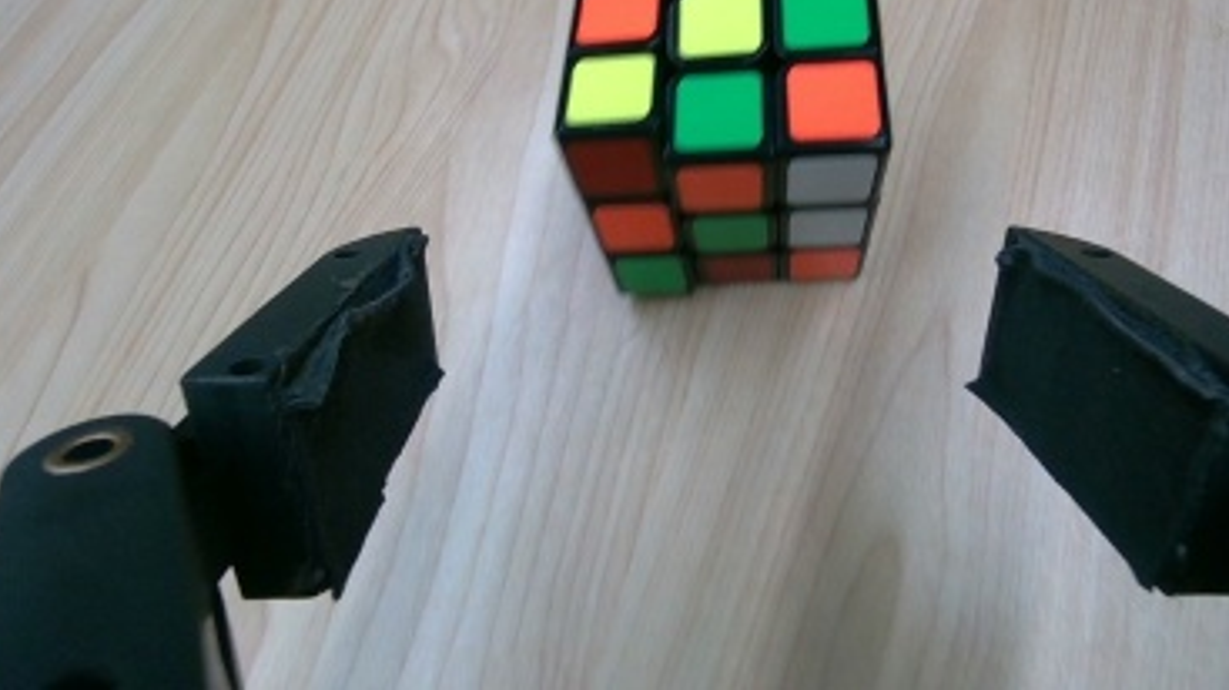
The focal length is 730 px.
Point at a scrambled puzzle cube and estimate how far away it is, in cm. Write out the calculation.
Position in the image: (721, 112)
Endpoints: (558, 117), (882, 86)
Span in the image = √((882 - 558)² + (117 - 86)²) = 325 px
Physical span ≈ 5.5 cm
Distance = focal length × physical span / span in the image = 730 × 5.5 / 325 = 12.4 cm
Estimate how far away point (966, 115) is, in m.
0.18
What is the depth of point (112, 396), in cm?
19.0
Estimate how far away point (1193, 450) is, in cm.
6.5
